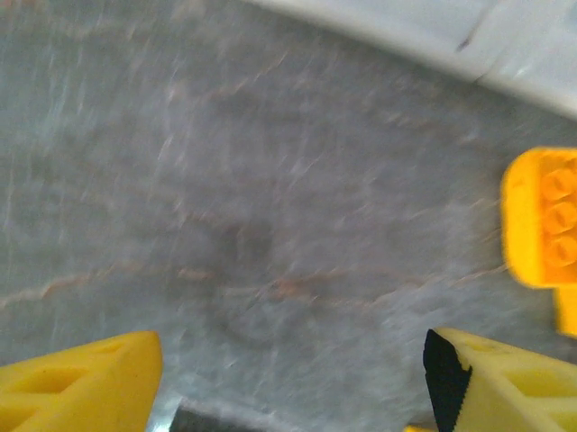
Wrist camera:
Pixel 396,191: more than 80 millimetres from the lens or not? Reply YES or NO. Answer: YES
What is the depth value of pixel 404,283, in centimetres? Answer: About 17 centimetres.
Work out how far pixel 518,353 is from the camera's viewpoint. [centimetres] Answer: 7 centimetres or so.
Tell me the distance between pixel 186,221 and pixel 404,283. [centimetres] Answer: 11 centimetres
